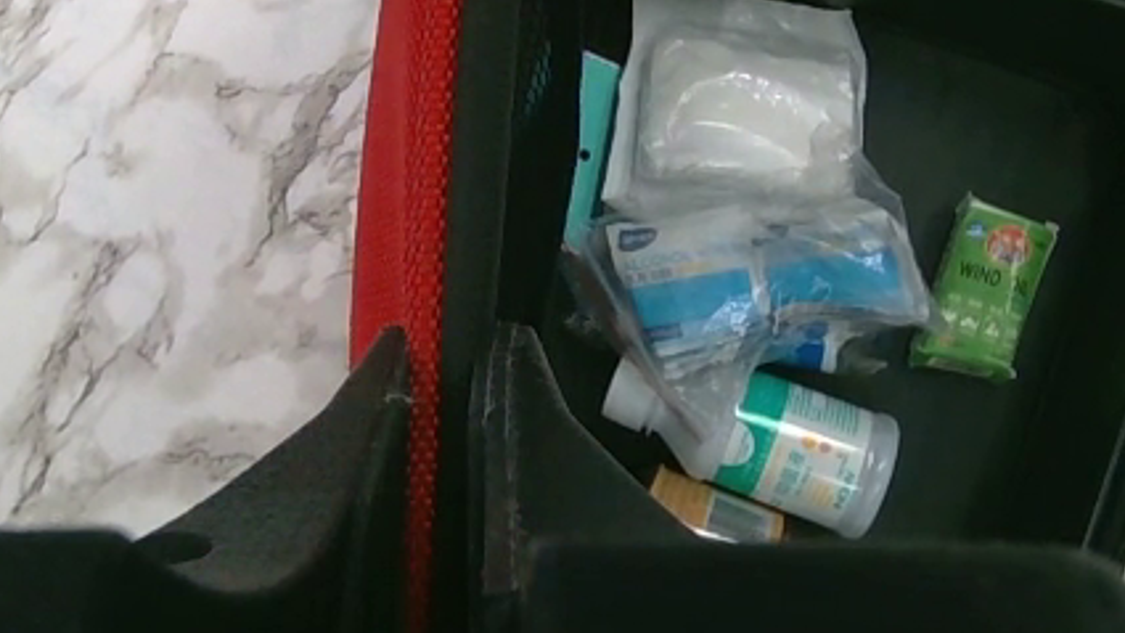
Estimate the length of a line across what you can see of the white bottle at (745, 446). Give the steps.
Actual size ~ 4.3 cm
Edges: (728, 490), (772, 377)
Apparent size = sqrt((772 - 728)**2 + (490 - 377)**2) = 121 px
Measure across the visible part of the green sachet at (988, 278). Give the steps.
Actual size ~ 6.1 cm
Edges: (960, 372), (1008, 212)
Apparent size = sqrt((1008 - 960)**2 + (372 - 212)**2) = 167 px
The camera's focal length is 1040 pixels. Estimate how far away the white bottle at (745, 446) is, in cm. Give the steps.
Distance from the camera = focal length * actual size / apparent size = 1040 * 4.3 / 121 = 37.0 cm
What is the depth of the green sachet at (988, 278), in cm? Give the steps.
Distance from the camera = focal length * actual size / apparent size = 1040 * 6.1 / 167 = 38.0 cm
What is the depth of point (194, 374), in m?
0.449
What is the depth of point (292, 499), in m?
0.085
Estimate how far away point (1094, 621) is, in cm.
3.4
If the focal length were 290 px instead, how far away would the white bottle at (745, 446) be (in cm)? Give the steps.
Distance from the camera = focal length * actual size / apparent size = 290 * 4.3 / 121 = 10.3 cm
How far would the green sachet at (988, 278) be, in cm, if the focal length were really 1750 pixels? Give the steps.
Distance from the camera = focal length * actual size / apparent size = 1750 * 6.1 / 167 = 63.9 cm
